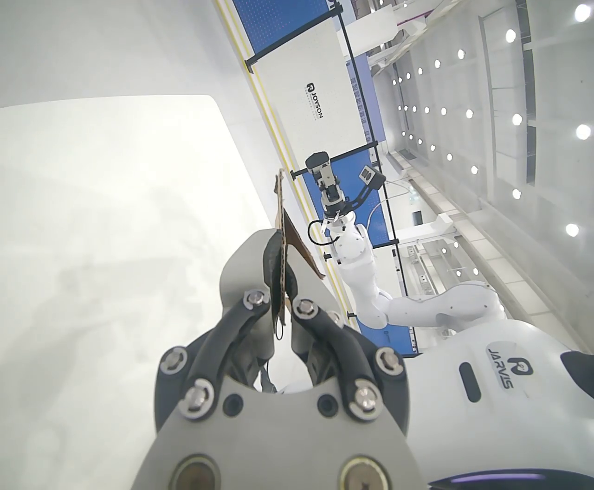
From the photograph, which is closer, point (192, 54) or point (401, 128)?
point (192, 54)

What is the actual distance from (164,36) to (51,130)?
1770mm

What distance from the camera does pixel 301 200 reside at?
3355mm

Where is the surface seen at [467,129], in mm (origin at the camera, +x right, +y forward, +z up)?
(3797, 4328, 2459)

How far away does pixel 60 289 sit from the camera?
0.25 meters

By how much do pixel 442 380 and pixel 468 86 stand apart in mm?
5866

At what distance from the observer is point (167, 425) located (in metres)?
0.05

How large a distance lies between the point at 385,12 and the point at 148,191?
5151 mm

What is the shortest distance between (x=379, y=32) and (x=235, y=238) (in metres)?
4.94

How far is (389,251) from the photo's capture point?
355.2 centimetres

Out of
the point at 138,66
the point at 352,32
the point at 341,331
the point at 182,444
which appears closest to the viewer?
the point at 182,444

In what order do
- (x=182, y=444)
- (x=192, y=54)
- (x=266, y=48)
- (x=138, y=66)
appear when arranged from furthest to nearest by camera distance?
(x=266, y=48)
(x=192, y=54)
(x=138, y=66)
(x=182, y=444)

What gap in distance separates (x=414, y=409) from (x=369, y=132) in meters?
2.97

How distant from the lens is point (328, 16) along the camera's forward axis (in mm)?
2127

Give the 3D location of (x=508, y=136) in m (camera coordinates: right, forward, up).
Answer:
(3.865, 3.491, 1.925)

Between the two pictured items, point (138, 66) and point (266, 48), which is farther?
point (266, 48)

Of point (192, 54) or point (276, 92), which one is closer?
point (192, 54)

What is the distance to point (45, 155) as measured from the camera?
251 millimetres

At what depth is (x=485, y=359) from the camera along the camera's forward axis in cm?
35.0

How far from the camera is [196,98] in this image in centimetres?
55.9

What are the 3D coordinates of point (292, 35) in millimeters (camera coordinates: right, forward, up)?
(100, 2323, 2358)

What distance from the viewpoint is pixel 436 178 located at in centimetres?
546.8

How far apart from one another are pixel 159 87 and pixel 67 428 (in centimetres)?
163.8
